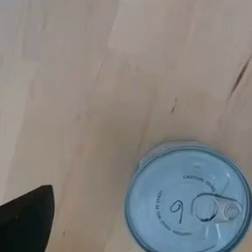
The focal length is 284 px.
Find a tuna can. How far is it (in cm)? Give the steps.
Location: (189, 203)
Opposite edges: (133, 178), (243, 234)
Size in pixels = sqrt((243 - 133)^2 + (234 - 178)^2) = 123 px
Real size ≈ 8.1 cm
Distance = focal length * real size / size in pixels = 284 * 8.1 / 123 = 18.7 cm
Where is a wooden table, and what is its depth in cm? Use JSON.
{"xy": [21, 94], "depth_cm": 21.5}
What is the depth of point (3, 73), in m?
0.213
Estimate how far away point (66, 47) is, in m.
0.205
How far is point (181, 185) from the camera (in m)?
0.182
